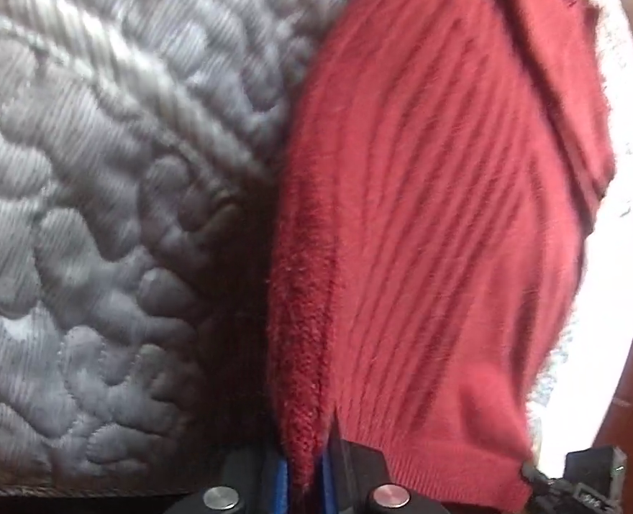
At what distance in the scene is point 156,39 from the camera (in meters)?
0.11

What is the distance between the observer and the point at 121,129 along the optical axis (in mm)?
115

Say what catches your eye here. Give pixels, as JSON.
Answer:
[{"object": "dark red ribbed knit garment", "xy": [440, 241]}]

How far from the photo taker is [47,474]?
11.8 centimetres

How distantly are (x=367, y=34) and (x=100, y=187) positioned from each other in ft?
0.35

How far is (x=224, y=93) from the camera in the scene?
0.13m

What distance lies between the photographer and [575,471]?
443 millimetres

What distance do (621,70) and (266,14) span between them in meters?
0.67

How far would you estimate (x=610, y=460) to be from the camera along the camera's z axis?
41.5 centimetres

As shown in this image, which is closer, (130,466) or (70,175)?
(70,175)

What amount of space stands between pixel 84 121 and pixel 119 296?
0.05 m

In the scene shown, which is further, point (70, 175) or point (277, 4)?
point (277, 4)

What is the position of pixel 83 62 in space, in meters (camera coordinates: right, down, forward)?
(-0.065, -0.057, 0.104)

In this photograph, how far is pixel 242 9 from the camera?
0.13 metres

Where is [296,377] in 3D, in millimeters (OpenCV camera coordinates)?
(-4, 27, 96)

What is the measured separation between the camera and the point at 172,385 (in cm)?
15.1

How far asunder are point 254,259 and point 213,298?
21 millimetres

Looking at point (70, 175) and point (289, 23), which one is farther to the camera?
point (289, 23)
